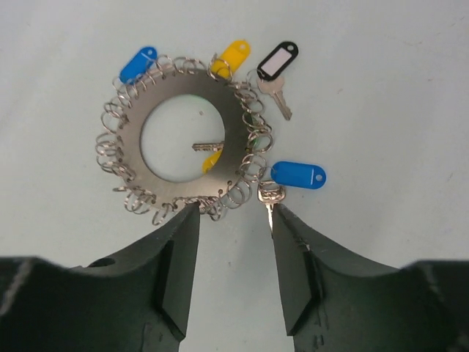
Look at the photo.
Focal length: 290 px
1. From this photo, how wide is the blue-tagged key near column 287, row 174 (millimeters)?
~20 millimeters.
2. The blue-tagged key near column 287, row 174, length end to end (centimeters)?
~4.8 centimeters.
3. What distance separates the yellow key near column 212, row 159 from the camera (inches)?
~10.8 inches.
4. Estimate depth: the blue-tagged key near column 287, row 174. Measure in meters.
~0.257 meters.
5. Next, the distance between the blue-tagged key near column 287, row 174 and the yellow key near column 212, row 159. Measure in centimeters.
~7.2 centimeters.
